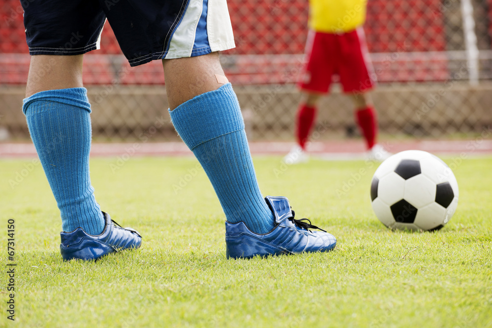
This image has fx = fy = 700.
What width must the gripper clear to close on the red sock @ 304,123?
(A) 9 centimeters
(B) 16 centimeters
A
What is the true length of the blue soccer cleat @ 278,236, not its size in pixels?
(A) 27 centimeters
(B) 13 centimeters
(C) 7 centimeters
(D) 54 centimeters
A
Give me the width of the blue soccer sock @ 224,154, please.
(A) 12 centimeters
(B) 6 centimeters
A
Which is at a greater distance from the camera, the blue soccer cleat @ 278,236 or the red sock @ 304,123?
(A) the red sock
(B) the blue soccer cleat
A
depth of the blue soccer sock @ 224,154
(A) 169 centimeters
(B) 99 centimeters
A
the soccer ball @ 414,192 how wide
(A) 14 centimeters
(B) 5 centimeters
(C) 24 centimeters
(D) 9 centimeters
C
